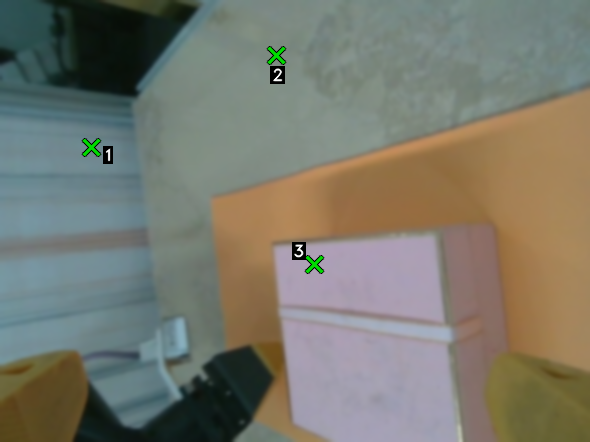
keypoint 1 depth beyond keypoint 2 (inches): 12
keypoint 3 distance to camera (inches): 11
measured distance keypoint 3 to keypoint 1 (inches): 24
